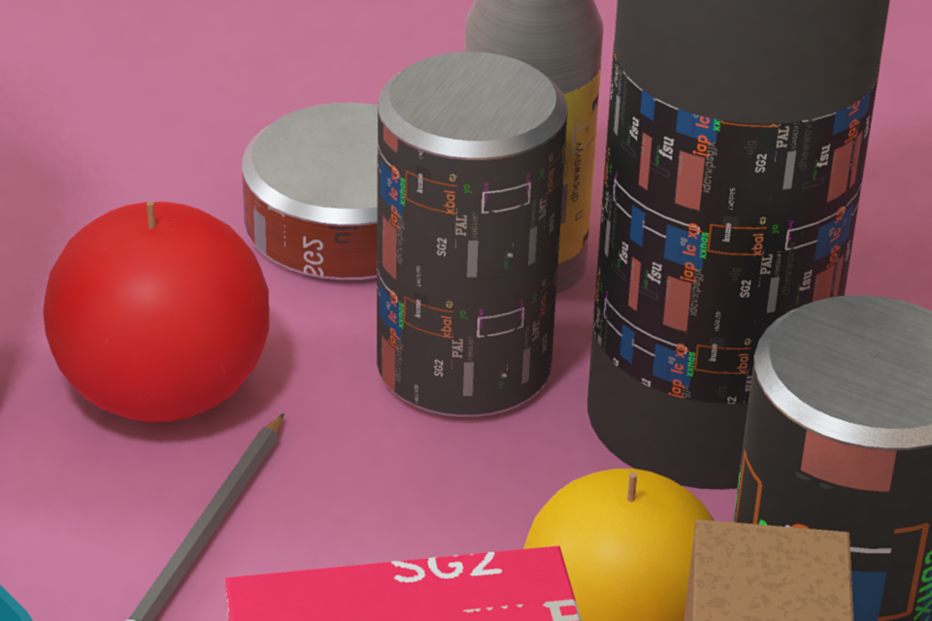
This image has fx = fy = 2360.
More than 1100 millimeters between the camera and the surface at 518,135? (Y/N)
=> N.
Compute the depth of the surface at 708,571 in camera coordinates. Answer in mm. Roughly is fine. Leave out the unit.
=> 673
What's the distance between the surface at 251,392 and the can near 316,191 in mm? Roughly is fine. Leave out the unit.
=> 91
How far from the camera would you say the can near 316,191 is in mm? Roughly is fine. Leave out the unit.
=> 922
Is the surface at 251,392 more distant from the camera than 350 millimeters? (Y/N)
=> Y.
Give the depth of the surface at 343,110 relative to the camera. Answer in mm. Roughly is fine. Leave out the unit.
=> 969
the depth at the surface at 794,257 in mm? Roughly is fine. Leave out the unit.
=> 783
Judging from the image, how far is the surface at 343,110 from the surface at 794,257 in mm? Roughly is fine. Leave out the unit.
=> 253
